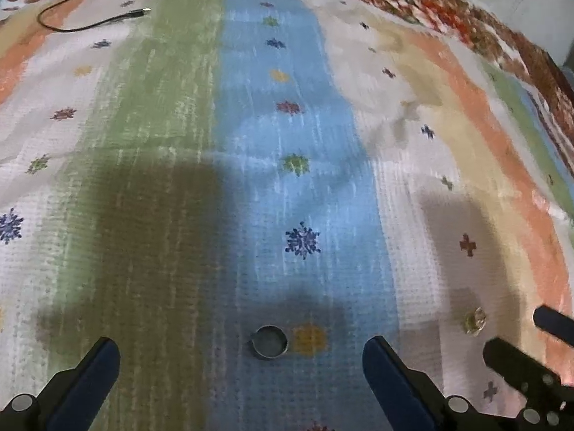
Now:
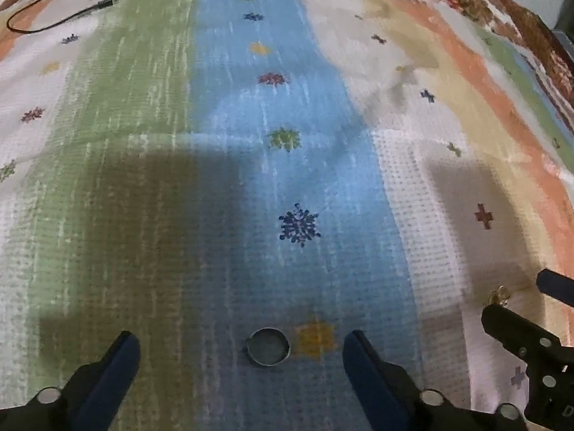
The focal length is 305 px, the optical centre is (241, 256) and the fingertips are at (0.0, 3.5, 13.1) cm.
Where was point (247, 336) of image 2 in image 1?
[252, 331]
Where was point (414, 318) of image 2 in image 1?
[396, 329]
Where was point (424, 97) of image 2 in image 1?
[424, 133]
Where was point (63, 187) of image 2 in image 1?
[96, 187]
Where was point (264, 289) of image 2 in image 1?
[268, 293]
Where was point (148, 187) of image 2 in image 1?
[174, 194]
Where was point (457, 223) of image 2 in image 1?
[442, 250]
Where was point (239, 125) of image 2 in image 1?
[256, 147]
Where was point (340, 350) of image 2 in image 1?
[331, 351]
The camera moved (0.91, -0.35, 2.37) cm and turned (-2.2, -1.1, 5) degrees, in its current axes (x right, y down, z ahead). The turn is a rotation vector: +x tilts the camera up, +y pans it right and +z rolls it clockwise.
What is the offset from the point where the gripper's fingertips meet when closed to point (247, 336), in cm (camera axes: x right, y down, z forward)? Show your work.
Same point in image 1: (252, 331)
Lens distortion: small
With the camera's turn undone = (252, 331) rotated by (2.2, 1.1, -5) degrees = (264, 317)
Parallax in y = 317 − 336 = -19 px
Pixels from centre = 317 − 256 = 61 px
Depth = (focal length × move down − pixels from centre × move ahead) / parallax = (305 × (-0.35) − 61 × 2.37) / (-19) = (-106.75 − 144.57) / (-19) = -251.32 / (-19) = 13.2 cm
Right of the camera = (x − centre x) × depth / focal length = (247 − 241) × 13.2 / 305 = 0.3 cm
Down from the camera = (y − centre y) × depth / focal length = (336 − 256) × 13.2 / 305 = 3.5 cm
Offset = (right, down, depth) − fingertips = (0.3, 3.5, 13.2) − (0.0, 3.5, 13.1) = (0.3, 0.0, 0.1) cm
Is that point where the fingertips would close? yes
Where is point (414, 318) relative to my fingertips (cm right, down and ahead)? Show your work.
Same point in image 1: (396, 329)
Lens distortion: large, but it mostly cancels out here
With the camera's turn undone = (396, 329) rotated by (2.2, 1.1, -5) degrees = (408, 303)
Parallax in y = 303 − 318 = -15 px
Pixels from centre = 303 − 256 = 47 px
Depth = (focal length × move down − pixels from centre × move ahead) / parallax = (305 × (-0.35) − 47 × 2.37) / (-15) = (-106.75 − 111.39) / (-15) = -218.14 / (-15) = 14.5 cm
Right of the camera ≈ 9.5 cm
Down from the camera ≈ 3.4 cm
Offset = (right, down, depth) − fingertips = (9.5, 3.4, 14.5) − (0.0, 3.5, 13.1) = (9.5, -0.1, 1.4) cm
Is that point where the fingertips would close? no
